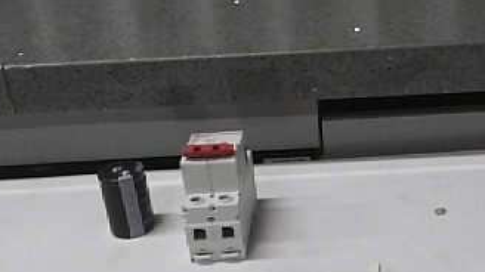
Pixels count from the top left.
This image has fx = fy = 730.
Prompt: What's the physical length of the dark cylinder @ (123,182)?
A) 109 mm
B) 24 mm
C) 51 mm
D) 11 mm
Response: C

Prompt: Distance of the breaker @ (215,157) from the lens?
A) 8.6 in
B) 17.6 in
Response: B

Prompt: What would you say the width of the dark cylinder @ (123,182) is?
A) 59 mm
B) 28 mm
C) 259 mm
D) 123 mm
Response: B

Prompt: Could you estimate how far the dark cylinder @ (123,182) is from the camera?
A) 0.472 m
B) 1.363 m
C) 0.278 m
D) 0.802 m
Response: A

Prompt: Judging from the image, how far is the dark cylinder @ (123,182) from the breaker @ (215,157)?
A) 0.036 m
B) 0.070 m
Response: B

